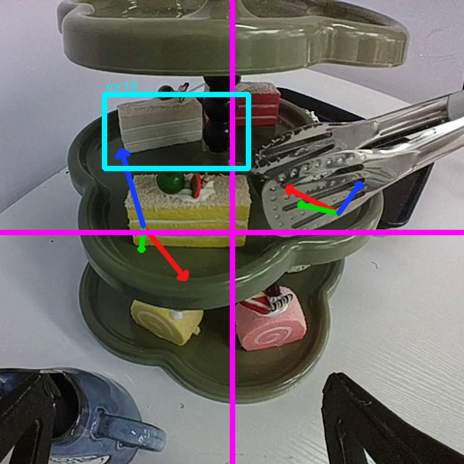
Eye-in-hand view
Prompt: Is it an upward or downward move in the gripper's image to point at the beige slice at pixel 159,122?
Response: up

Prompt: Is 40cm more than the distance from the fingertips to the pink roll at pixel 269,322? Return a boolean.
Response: True

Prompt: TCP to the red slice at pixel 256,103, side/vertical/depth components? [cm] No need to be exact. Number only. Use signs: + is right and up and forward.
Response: 6, 7, 23

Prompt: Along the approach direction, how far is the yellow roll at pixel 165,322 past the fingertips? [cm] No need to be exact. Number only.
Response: 14

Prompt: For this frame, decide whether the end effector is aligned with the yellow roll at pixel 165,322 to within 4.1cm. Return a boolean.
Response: False

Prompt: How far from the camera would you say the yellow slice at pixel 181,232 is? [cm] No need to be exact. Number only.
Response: 18

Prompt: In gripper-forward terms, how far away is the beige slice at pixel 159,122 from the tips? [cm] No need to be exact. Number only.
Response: 21

